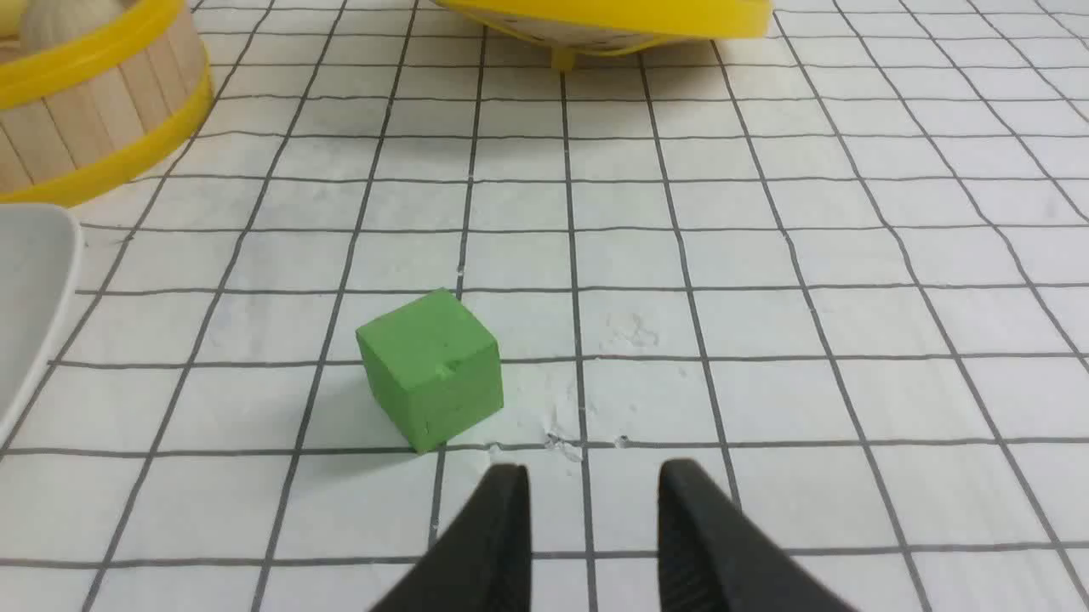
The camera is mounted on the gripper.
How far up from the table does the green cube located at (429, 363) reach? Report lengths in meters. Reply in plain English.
I'd say 0.037 metres.
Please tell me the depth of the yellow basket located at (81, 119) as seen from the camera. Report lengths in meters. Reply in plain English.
About 0.356 metres.
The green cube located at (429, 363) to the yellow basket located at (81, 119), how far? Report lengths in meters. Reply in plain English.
That's roughly 0.235 metres.
